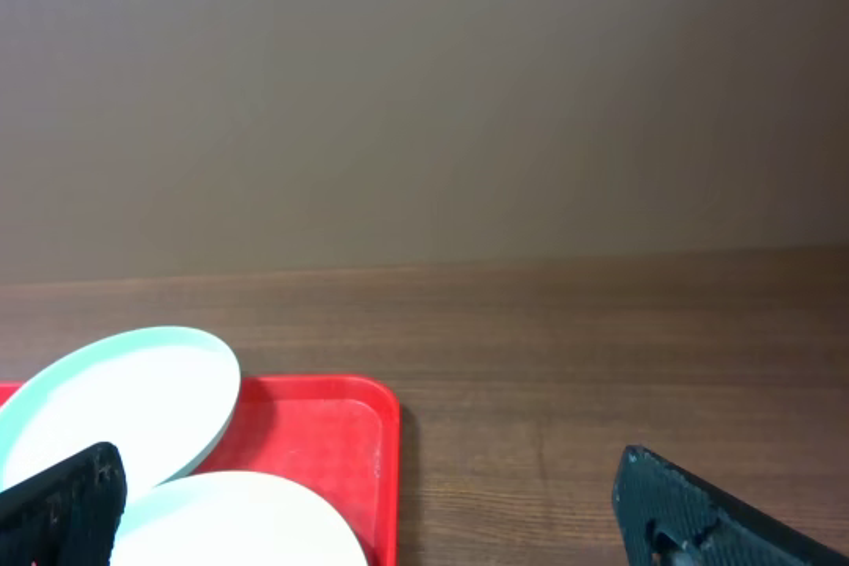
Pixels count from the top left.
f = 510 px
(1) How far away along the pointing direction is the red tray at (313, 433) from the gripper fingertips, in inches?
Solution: 8.4
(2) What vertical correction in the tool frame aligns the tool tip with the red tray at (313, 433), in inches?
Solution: down by 7.0
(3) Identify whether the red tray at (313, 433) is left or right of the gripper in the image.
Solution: left
